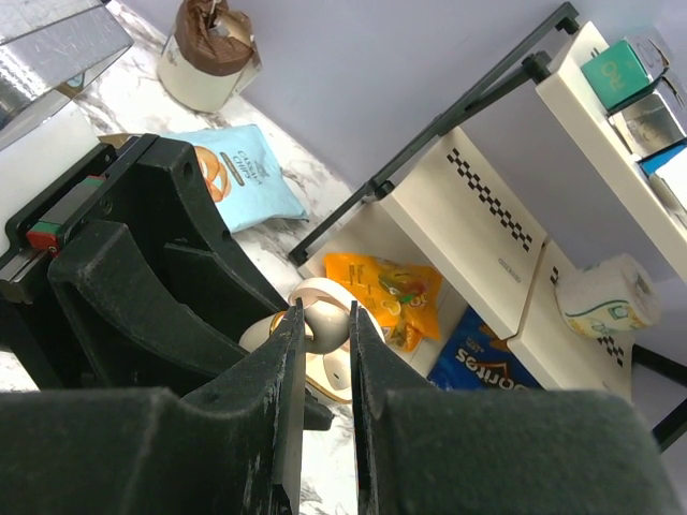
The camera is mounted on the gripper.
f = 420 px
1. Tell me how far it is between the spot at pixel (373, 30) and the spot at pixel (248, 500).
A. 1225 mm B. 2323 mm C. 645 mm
C
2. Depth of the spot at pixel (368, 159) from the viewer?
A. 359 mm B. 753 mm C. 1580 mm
B
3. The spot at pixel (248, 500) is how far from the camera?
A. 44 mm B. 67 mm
B
